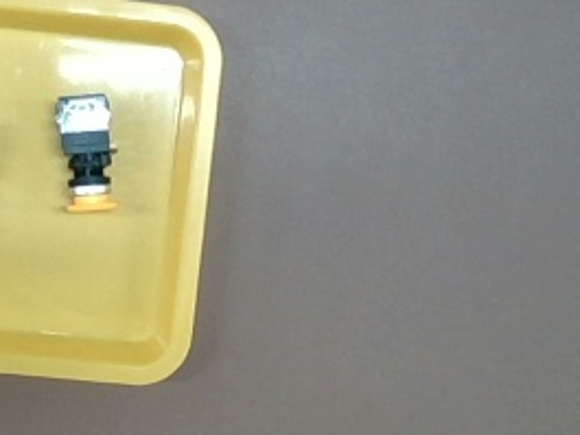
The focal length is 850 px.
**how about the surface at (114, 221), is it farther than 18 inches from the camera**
yep

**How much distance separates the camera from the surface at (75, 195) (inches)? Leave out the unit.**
22.1

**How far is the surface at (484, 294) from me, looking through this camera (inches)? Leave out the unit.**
25.7

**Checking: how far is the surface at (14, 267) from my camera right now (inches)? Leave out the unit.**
23.0

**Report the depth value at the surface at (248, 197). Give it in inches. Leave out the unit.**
24.1

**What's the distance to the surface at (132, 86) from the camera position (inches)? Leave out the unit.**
23.2

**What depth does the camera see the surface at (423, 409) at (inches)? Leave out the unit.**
25.7

